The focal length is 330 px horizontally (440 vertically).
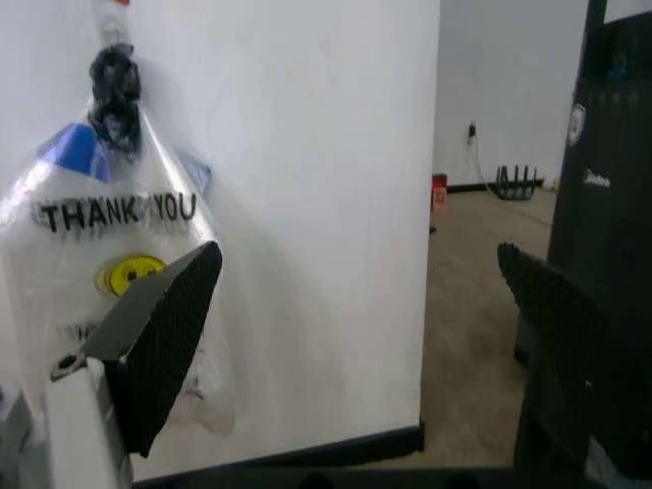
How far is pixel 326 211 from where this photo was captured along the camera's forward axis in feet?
1.957

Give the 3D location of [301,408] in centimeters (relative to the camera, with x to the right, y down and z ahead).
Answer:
(-4.2, 24.2, 67.2)

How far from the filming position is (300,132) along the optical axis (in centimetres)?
56.0

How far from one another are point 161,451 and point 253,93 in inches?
21.39

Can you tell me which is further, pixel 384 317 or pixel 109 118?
pixel 384 317

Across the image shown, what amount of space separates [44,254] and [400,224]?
0.571 meters

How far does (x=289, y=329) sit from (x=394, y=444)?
0.326m

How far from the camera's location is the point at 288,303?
2.034ft

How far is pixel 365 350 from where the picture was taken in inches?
26.55

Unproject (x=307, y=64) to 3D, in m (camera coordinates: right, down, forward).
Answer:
(-0.023, -0.224, 0.539)

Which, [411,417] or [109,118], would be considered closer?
[109,118]

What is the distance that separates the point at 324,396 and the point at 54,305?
1.556 ft

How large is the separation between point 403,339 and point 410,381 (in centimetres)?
7.9

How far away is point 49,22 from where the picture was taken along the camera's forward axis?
1.528 feet

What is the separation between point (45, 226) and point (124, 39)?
0.233 m

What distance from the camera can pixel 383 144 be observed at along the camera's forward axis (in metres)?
0.589

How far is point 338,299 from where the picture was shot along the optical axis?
2.089 feet

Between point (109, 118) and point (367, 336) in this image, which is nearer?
point (109, 118)

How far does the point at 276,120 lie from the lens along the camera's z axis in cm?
54.9

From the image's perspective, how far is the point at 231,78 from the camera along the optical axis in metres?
0.524

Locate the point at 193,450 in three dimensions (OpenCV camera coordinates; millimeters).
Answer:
(-258, 305, 666)
